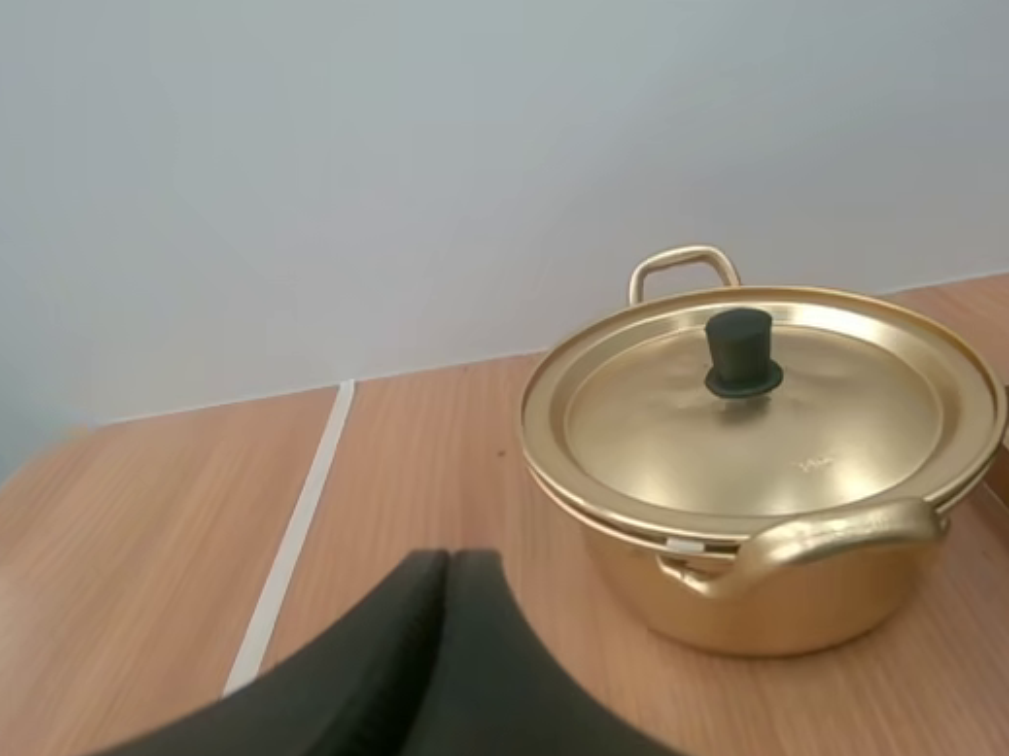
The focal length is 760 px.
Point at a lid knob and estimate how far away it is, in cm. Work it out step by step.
Pixel: (741, 335)
Endpoints: (744, 308), (744, 397)
Apparent span = 397 - 308 = 89 px
Actual span ≈ 3.2 cm
Distance from the camera = focal length * actual span / apparent span = 760 * 3.2 / 89 = 27.3 cm
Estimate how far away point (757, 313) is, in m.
0.27
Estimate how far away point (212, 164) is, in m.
0.43
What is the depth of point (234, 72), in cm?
40.7
